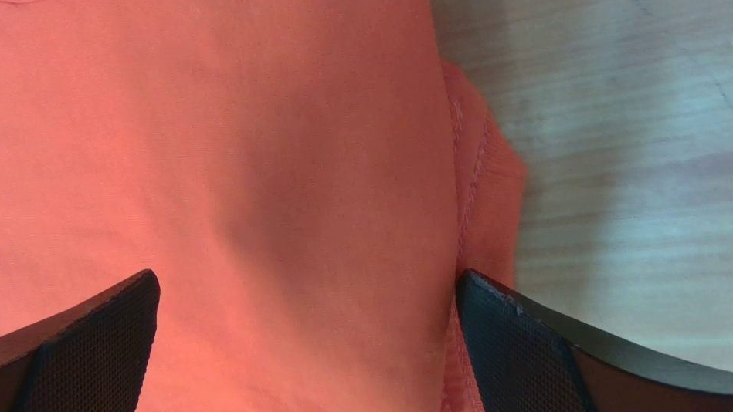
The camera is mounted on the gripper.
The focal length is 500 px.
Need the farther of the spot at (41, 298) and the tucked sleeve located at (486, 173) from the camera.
The spot at (41, 298), I'd say.
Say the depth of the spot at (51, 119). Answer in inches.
7 inches.
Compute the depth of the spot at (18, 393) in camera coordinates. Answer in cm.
Maybe 7 centimeters.
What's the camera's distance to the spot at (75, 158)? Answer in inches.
About 7 inches.
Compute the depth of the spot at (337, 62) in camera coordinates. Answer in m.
It's roughly 0.14 meters from the lens.
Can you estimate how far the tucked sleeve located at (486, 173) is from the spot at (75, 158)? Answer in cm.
15 centimeters or so.
